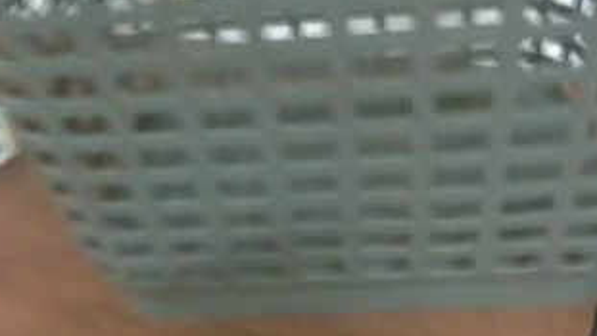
Between the spot at [298, 310] and the spot at [310, 206], the one more in the foreground is the spot at [310, 206].
The image puts the spot at [235, 260] at a depth of 0.368 m.
Depth-wise, of the spot at [133, 112] and the spot at [325, 329], the nearer is the spot at [133, 112].
The distance from the camera to the spot at [25, 239] is 0.500 m.
